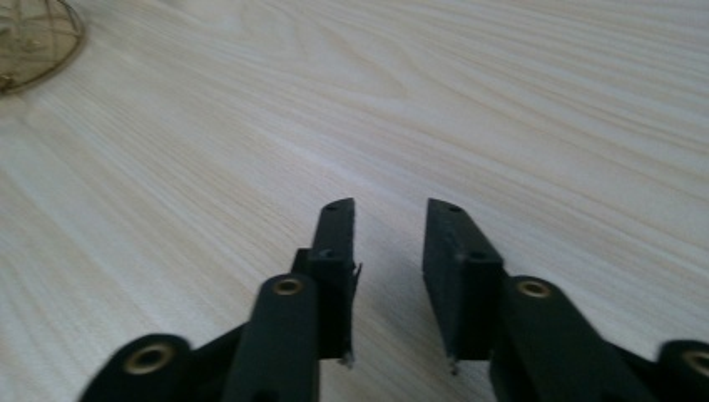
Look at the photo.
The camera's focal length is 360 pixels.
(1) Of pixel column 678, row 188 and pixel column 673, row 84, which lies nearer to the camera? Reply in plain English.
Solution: Looking at pixel column 678, row 188 and pixel column 673, row 84, the camera sits closer to pixel column 678, row 188.
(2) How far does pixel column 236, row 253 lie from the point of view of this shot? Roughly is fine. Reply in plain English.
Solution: In this image, the depth of pixel column 236, row 253 is roughly 5 inches.
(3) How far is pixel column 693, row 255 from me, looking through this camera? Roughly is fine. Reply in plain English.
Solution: Pixel column 693, row 255 appears at a camera distance of 5 inches.
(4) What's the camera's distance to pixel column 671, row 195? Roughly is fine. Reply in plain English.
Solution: In camera coordinates, pixel column 671, row 195 has a depth of 5 inches.
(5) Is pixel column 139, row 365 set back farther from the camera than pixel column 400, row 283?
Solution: nope
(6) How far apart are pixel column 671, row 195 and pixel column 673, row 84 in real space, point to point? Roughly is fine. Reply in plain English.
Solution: The 3D distance between pixel column 671, row 195 and pixel column 673, row 84 comes to 2 inches.
